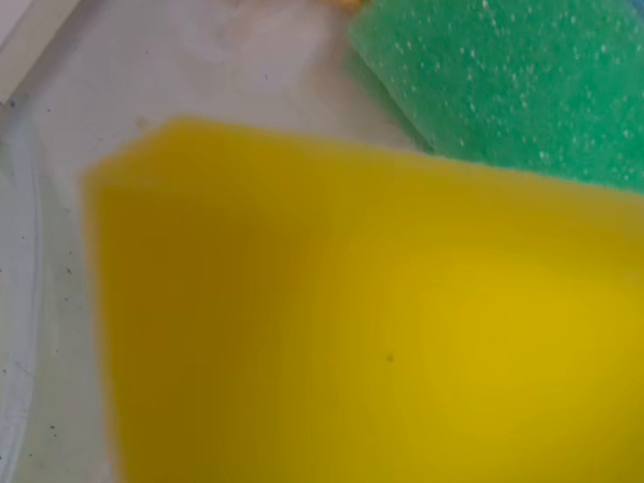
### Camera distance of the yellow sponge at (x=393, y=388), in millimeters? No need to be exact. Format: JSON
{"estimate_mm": 69}

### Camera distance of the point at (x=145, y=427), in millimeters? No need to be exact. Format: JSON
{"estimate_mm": 78}

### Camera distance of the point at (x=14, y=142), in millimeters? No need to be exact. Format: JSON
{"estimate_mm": 313}

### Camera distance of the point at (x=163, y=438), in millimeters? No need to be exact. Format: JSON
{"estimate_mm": 79}

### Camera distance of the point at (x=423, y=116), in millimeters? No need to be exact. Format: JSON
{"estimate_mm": 186}

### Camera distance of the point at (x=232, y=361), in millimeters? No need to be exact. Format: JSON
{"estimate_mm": 72}

